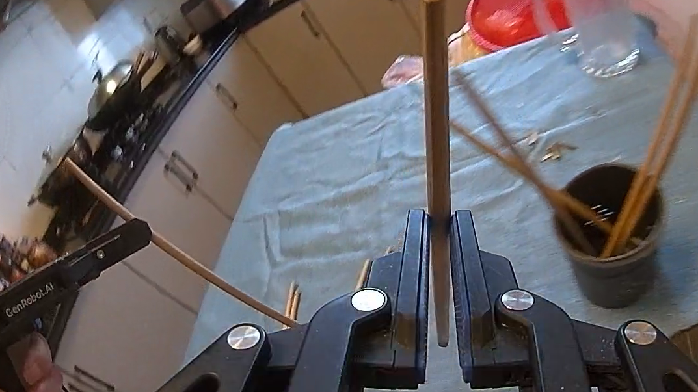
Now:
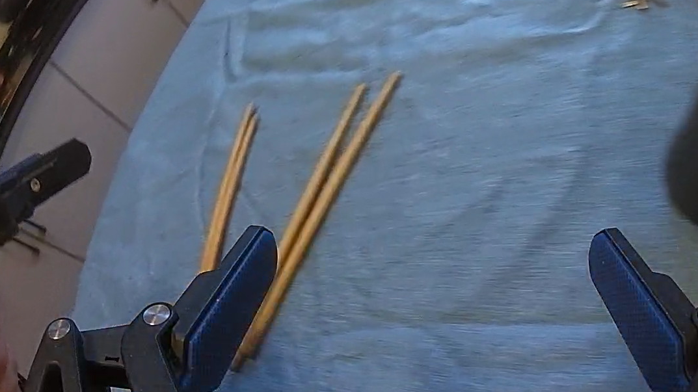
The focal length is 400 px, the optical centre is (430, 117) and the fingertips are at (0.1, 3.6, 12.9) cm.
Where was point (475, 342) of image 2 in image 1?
out of view
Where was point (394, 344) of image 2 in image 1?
out of view
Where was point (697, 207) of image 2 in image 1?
[598, 297]
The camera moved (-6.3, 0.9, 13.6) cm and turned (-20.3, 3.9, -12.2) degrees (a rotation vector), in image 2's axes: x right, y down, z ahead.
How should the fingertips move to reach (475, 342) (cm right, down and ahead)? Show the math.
Same point in image 1: out of view, so can't triangulate
Estimated depth ≈ 19.7 cm
Right of the camera ≈ 2.5 cm
Down from the camera ≈ 12.5 cm
From the fingertips = (right, down, depth) − fingertips = (2.5, 12.5, 19.7) − (0.1, 3.6, 12.9) = (2.4, 8.9, 6.8) cm
Would closing now pinch that exact spot? no
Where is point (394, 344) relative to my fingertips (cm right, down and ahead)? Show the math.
Same point in image 1: out of view, so can't triangulate
Estimated depth ≈ 20.5 cm
Right of the camera ≈ -2.1 cm
Down from the camera ≈ 13.2 cm
From the fingertips = (right, down, depth) − fingertips = (-2.1, 13.2, 20.5) − (0.1, 3.6, 12.9) = (-2.2, 9.6, 7.6) cm
Would closing now pinch that exact spot? no
